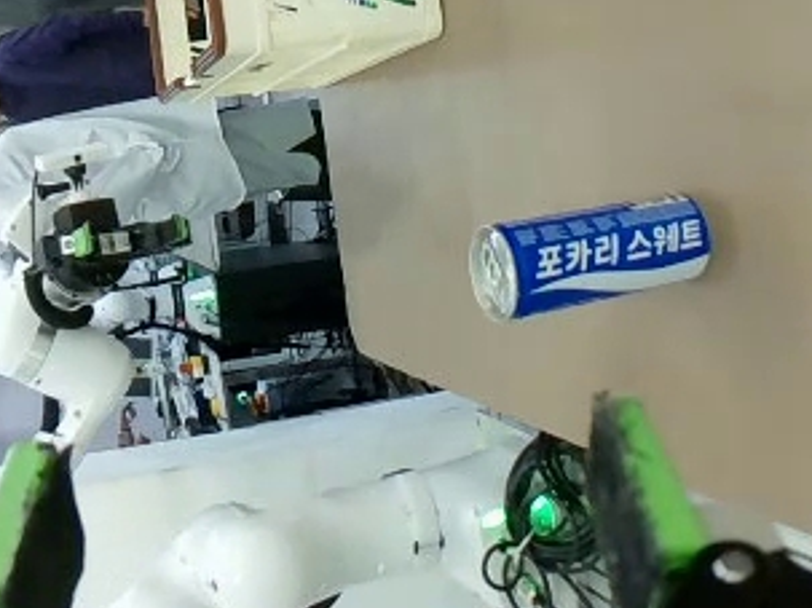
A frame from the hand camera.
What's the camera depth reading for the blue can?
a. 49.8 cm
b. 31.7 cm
a
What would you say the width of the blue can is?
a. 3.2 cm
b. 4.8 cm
b
